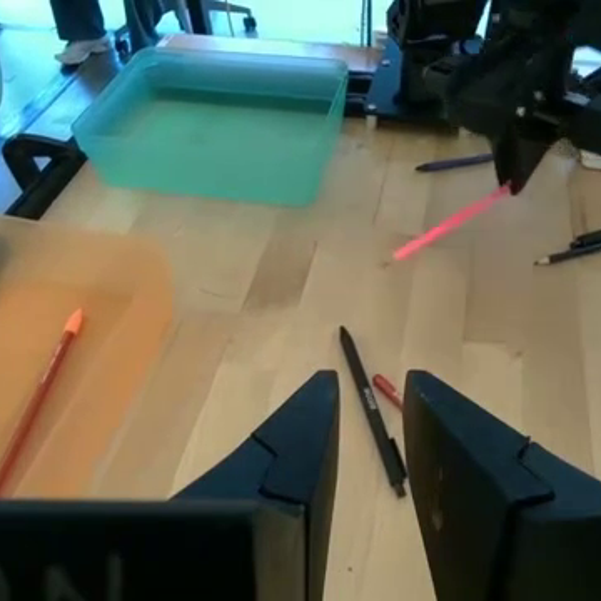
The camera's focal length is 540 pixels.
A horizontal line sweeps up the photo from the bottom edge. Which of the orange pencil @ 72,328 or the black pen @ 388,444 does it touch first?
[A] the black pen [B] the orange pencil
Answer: A
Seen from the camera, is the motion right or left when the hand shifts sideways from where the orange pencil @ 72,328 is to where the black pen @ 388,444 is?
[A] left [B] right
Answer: B
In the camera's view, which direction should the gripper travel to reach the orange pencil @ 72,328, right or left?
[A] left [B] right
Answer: A
